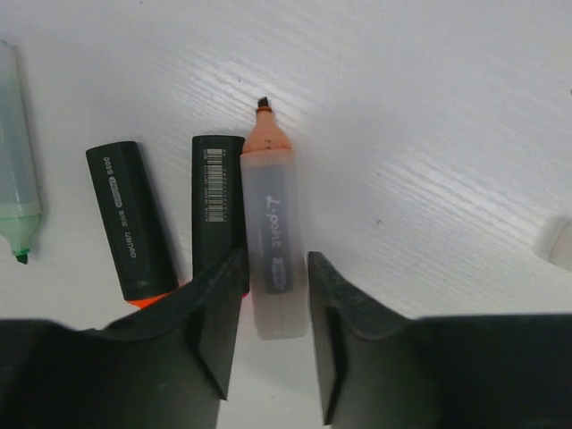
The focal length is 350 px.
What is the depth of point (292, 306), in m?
0.154
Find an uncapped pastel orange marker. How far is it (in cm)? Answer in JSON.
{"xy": [269, 215], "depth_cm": 14.7}
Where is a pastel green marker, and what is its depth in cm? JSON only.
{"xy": [18, 179], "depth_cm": 16.3}
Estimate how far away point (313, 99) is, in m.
0.157
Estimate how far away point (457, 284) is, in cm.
17.2
